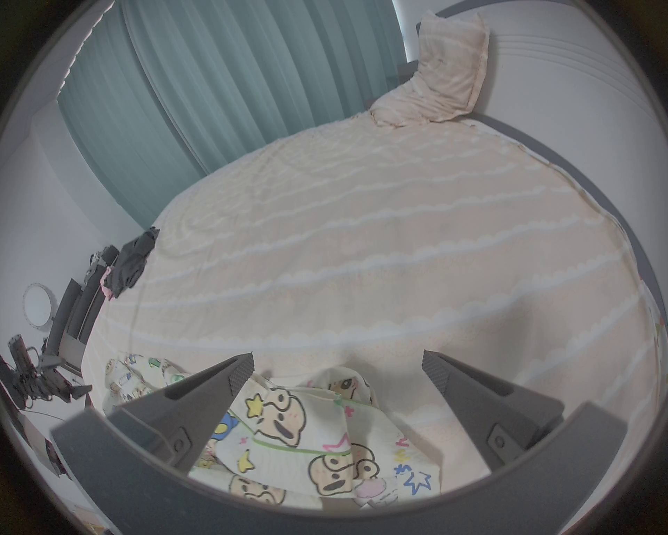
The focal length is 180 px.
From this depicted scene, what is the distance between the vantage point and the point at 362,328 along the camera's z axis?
161 millimetres

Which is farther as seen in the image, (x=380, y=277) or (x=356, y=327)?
(x=380, y=277)

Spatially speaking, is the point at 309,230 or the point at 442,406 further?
the point at 309,230

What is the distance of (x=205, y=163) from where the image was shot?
1200mm

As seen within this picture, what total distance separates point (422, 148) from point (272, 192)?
0.367 m

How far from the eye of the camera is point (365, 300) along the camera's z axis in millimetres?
176

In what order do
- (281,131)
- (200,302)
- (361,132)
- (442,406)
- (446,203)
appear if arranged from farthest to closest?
(281,131)
(361,132)
(200,302)
(446,203)
(442,406)

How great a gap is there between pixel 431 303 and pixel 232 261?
0.981ft

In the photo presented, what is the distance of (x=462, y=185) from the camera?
0.769 ft

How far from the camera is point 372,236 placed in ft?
0.730

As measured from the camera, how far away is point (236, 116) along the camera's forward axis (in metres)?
0.950

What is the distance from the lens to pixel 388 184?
0.282 meters

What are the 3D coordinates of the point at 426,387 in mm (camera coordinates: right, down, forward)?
(72, 93, 116)

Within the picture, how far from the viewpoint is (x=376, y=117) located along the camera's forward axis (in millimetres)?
551

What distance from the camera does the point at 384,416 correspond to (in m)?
0.104

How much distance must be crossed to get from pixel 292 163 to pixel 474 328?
0.579 m

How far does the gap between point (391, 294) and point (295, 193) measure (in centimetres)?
29.0

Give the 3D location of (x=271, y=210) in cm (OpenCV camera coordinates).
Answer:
(-12.3, -11.4, 34.1)

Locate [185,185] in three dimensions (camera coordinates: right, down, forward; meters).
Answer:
(-1.421, -0.786, 1.331)

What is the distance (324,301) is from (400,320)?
79mm

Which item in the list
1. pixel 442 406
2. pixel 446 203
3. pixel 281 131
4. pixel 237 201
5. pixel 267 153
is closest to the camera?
pixel 442 406

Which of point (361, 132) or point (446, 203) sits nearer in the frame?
point (446, 203)

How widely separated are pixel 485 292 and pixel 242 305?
27.8cm
